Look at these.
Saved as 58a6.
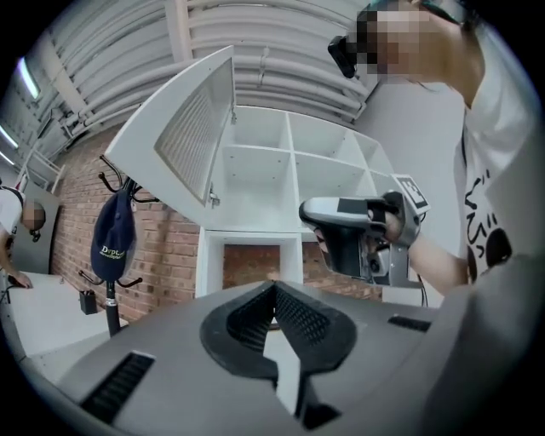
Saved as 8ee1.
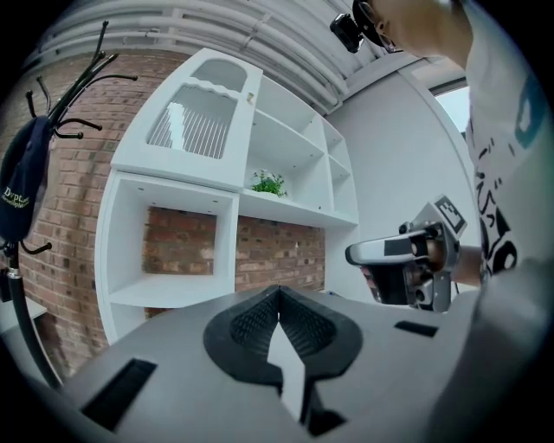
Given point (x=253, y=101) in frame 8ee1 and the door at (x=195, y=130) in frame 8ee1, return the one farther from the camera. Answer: point (x=253, y=101) in frame 8ee1
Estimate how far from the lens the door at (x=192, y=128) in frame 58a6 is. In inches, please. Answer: 8.1 inches
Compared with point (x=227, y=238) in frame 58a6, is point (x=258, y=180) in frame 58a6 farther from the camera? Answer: yep
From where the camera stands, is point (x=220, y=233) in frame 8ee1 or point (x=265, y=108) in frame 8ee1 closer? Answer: point (x=220, y=233) in frame 8ee1
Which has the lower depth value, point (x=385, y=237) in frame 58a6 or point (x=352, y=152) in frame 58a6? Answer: point (x=385, y=237) in frame 58a6
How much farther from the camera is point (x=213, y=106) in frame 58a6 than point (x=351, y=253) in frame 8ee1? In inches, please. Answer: 5.6 inches
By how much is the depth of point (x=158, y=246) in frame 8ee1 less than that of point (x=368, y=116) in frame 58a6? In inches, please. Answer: 24.7 inches
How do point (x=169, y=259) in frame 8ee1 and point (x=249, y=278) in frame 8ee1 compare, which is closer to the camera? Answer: point (x=169, y=259) in frame 8ee1
